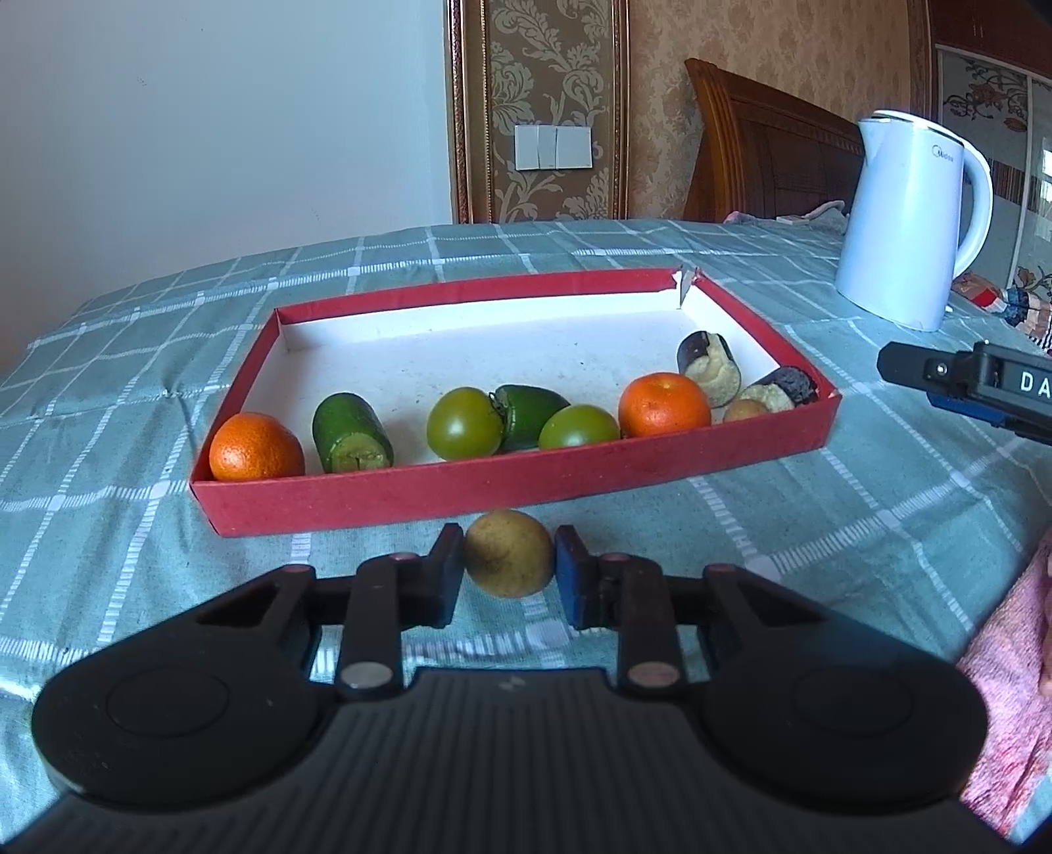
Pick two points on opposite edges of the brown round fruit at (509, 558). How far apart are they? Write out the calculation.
True size ≈ 2.7 cm
Endpoints: (509, 510), (509, 598)
Size in pixels = 598 − 510 = 88 px
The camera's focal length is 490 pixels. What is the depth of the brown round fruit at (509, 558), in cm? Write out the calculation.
Distance from the camera = focal length × true size ÷ size in pixels = 490 × 2.7 ÷ 88 = 15.0 cm
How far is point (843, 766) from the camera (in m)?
0.04
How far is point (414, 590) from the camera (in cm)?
9.6
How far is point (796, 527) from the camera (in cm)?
18.8
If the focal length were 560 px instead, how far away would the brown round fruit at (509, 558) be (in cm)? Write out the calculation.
Distance from the camera = focal length × true size ÷ size in pixels = 560 × 2.7 ÷ 88 = 17.2 cm
